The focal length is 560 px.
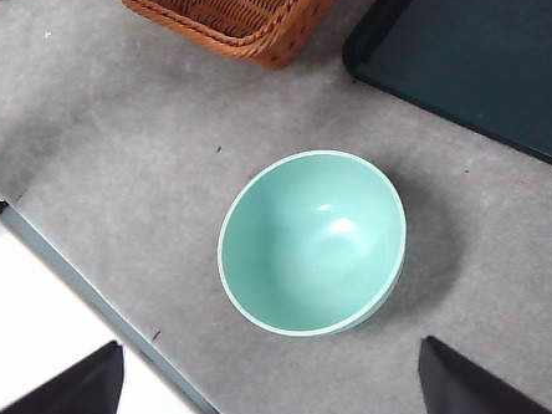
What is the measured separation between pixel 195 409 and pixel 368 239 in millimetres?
167

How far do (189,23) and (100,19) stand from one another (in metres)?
0.20

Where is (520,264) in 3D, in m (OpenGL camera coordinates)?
(0.147, -0.034, -0.338)

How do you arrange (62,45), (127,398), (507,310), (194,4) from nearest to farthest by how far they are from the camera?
1. (507,310)
2. (127,398)
3. (194,4)
4. (62,45)

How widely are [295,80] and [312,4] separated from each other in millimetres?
59

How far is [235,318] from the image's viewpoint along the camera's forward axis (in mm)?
398

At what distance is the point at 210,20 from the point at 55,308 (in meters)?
0.29

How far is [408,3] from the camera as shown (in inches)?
17.66

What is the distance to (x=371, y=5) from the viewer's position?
1.531 feet

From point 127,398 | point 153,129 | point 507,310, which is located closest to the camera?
point 507,310

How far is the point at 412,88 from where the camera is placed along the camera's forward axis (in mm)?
413

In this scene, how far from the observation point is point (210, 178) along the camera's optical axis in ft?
1.50

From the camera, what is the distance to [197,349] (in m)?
0.40

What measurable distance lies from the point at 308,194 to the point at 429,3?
18.5 centimetres

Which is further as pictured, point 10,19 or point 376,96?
point 10,19

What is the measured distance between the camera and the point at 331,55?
0.46 meters

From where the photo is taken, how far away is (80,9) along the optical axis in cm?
62.3

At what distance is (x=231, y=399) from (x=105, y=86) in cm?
33.8

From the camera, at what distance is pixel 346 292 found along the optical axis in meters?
0.37

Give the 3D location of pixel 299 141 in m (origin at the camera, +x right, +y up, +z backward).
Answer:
(0.018, 0.052, -0.440)

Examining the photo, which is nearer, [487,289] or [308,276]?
[487,289]

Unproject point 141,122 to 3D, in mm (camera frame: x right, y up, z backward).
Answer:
(-123, 77, -514)

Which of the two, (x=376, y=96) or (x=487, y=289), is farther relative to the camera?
(x=376, y=96)
